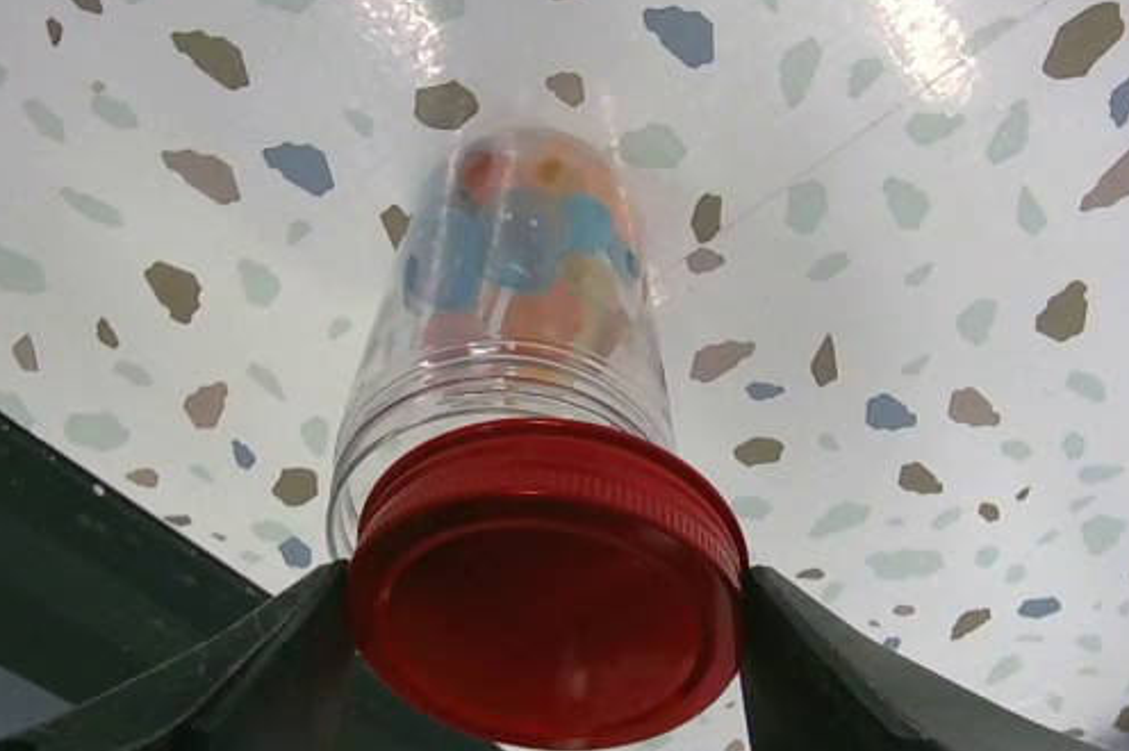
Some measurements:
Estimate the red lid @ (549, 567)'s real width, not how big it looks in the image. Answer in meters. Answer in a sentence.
Side to side, the width of the red lid @ (549, 567) is about 0.06 meters.
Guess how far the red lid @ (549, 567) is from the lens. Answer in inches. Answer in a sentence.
Seen from the camera, the red lid @ (549, 567) lies at a depth of 6 inches.
